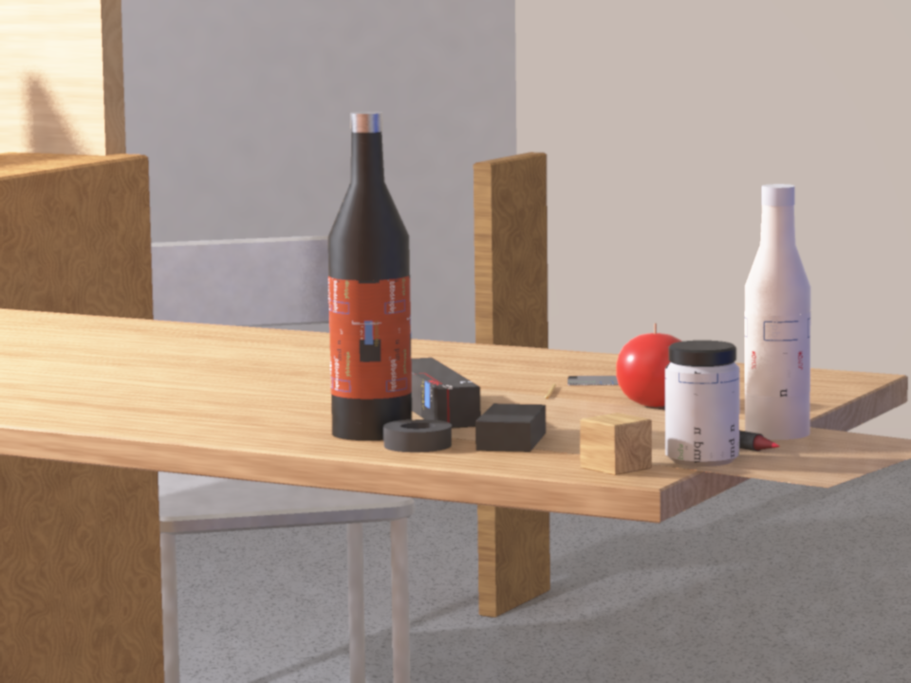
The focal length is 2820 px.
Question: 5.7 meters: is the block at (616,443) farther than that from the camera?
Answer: no

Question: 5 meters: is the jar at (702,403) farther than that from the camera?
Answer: no

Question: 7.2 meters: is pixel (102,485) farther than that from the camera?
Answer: no

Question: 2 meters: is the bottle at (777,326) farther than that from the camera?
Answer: yes

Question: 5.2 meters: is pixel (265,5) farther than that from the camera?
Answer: yes

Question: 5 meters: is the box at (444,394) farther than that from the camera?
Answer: no

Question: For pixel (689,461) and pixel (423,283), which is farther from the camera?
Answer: Pixel (423,283) is the farther one.

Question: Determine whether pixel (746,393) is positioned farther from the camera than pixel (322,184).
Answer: no

